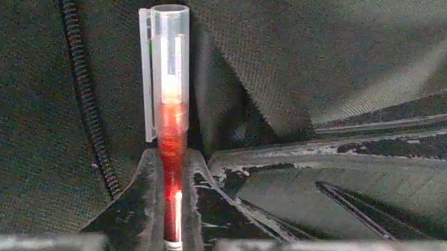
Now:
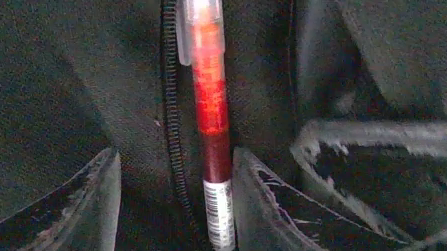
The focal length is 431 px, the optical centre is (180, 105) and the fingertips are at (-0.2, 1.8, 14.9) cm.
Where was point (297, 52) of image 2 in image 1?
[196, 97]
